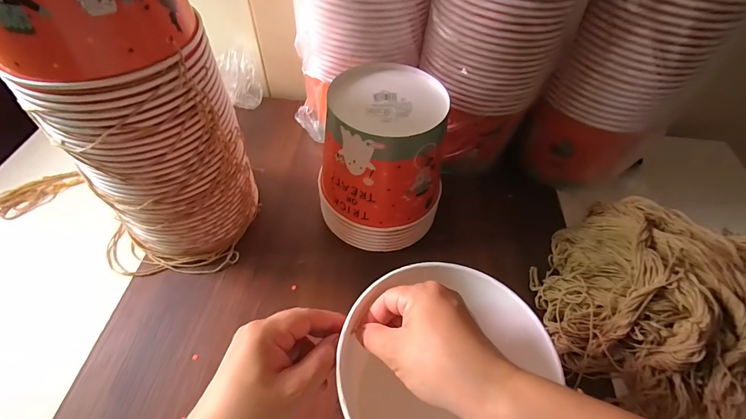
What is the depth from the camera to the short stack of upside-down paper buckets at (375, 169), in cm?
44.4
